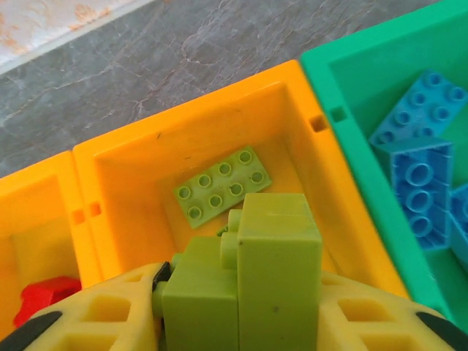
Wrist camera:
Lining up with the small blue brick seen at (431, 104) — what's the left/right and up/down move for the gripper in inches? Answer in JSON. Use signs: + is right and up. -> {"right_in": 4.8, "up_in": 1.3}
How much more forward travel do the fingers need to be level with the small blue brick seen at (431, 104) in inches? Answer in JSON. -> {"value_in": 4.4}
